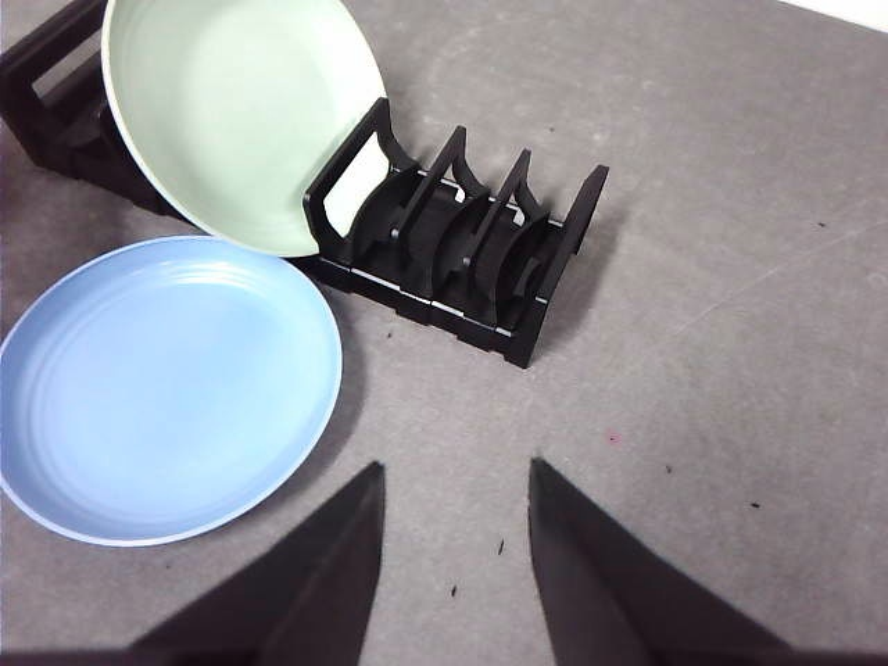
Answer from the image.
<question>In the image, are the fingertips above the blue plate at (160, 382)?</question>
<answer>No</answer>
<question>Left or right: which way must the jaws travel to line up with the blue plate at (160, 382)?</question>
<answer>Left</answer>
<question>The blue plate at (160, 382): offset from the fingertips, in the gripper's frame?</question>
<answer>Left by 18.1 cm / down by 9.6 cm / forward by 24.4 cm</answer>
